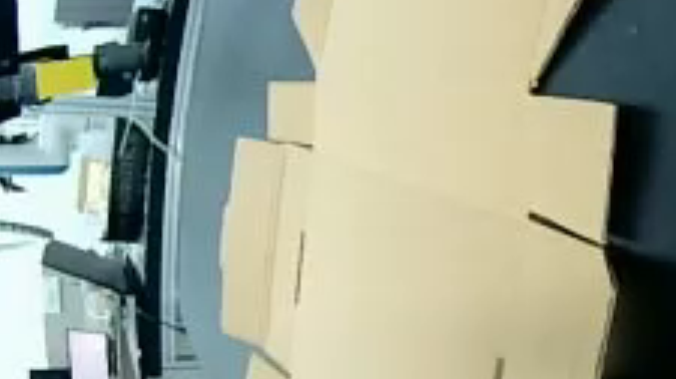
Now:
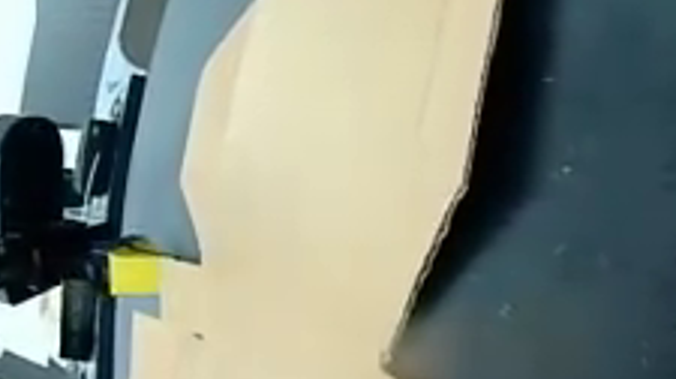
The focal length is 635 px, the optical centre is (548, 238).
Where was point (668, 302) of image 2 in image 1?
out of view
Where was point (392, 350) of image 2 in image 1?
[536, 79]
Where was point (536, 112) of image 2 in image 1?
out of view
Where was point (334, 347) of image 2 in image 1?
[477, 95]
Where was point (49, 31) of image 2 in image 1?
out of view
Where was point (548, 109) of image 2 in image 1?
out of view
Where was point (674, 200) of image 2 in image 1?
out of view
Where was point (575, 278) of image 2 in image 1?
out of view
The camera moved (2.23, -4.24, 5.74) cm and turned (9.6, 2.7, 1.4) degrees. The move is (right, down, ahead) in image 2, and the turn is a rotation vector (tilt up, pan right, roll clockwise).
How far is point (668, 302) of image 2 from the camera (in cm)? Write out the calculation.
In image 1: out of view, so can't triangulate
Depth: about 8.9 cm
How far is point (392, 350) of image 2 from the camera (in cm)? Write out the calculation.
In image 1: (536, 79)
Lens distortion: small
With the camera's turn undone = (536, 79) rotated by (-9.6, -2.7, -1.4) degrees = (504, 189)
Disparity in y = 189 - 350 = -161 px
Pixels from centre = 189 - 238 = -49 px
Depth = (focal length * move down - pixels from centre * move ahead) / disparity = (635 * (-4.24) - (-49) * 5.74) / (-161) = (-2692.4 - (-281.26)) / (-161) = -2411.14 / (-161) = 15.0 cm
